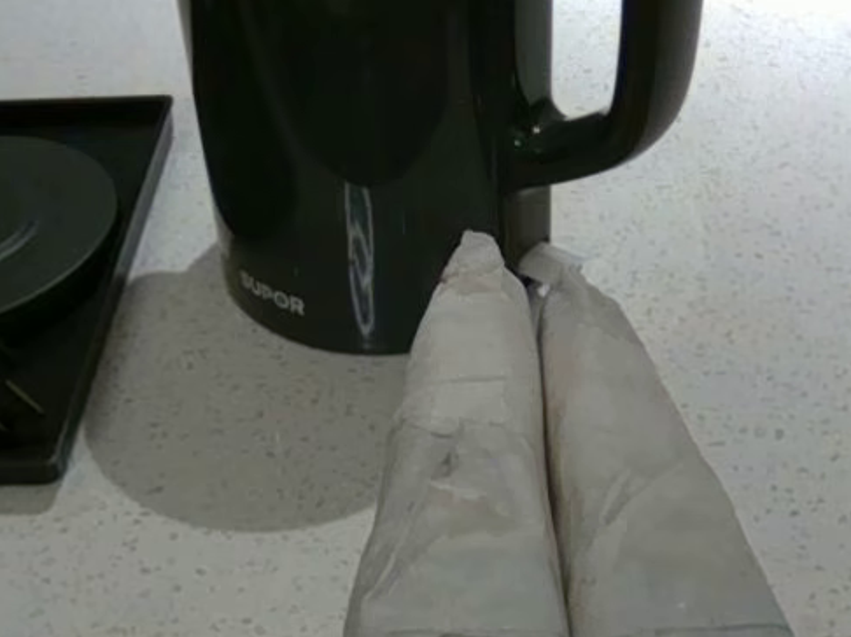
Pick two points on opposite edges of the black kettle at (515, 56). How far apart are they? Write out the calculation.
Real span ≈ 16.4 cm
Endpoints: (189, 56), (692, 56)
Span in pixels = 692 − 189 = 503 px
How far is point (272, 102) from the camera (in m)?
0.37
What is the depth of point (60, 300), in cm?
43.6
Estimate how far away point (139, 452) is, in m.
0.40
